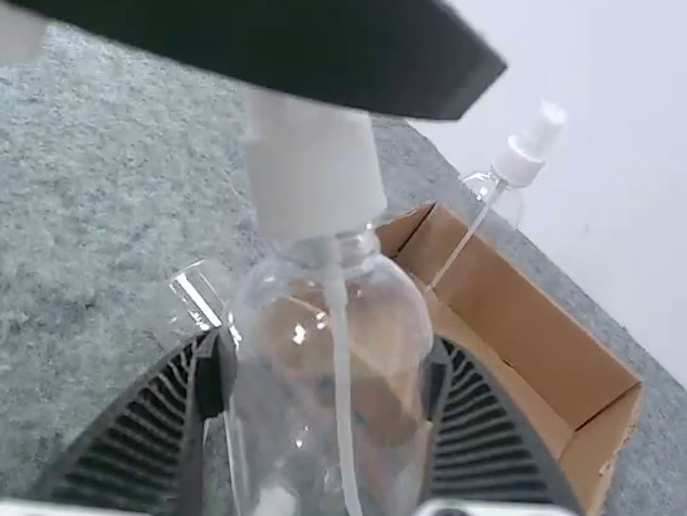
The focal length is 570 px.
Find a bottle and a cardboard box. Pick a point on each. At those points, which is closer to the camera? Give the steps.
Bottle: at (327, 335), depth ≈ 10.5 cm
Cardboard box: at (576, 393), depth ≈ 32.7 cm
Compare the depths: 10.5 < 32.7
Closer to the camera: bottle
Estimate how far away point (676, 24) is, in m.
0.402
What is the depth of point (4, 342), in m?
0.226
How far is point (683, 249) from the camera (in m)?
0.420
